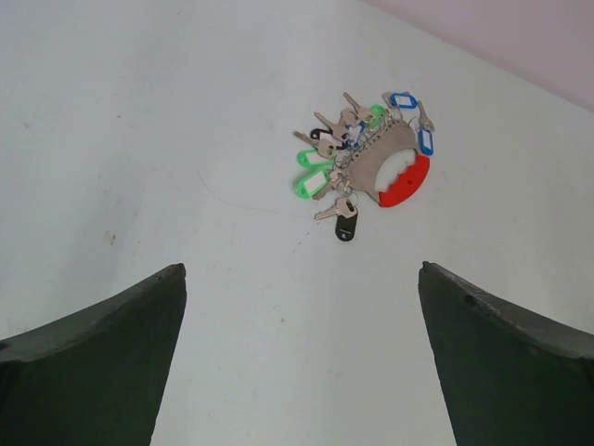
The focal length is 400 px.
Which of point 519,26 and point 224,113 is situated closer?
point 224,113

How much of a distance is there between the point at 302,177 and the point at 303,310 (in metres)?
0.149

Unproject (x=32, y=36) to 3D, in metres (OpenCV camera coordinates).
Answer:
(-0.258, -0.182, 0.392)

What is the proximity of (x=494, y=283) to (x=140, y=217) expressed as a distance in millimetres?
429

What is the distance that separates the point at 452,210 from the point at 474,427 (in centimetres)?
45.9

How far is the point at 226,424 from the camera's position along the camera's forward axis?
0.334 m

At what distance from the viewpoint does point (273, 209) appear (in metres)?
0.424

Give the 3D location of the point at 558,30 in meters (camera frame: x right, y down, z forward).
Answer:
(0.424, -0.312, 0.631)

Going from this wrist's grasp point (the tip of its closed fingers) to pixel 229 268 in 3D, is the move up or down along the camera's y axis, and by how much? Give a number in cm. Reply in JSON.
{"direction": "down", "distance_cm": 2.4}

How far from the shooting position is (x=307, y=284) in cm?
40.8

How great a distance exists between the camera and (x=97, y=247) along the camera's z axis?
1.137 ft

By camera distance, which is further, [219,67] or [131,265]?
[219,67]

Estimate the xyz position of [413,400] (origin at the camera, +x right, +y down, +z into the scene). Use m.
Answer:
(0.120, 0.181, 0.405)

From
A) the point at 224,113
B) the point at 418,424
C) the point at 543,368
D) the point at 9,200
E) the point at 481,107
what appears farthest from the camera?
the point at 481,107

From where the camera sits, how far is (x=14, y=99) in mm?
364

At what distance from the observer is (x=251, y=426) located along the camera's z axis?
341 mm

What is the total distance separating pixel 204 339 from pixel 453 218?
1.144 ft

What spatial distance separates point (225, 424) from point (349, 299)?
16.8cm

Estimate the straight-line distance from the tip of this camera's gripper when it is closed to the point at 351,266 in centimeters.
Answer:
29.3

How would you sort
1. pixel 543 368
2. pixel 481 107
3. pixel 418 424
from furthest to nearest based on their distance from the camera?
pixel 481 107 → pixel 418 424 → pixel 543 368

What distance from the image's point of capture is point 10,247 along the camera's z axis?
0.322 meters

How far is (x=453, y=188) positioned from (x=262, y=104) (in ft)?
0.916

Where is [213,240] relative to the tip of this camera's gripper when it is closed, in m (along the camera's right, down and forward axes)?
(-0.083, -0.003, 0.238)

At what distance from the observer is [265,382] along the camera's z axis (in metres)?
0.358

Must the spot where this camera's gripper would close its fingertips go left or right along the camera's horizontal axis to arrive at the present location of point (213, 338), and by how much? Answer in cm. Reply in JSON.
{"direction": "left", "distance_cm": 7.6}

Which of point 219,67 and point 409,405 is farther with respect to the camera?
point 219,67

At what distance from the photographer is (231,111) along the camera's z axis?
44.9 cm
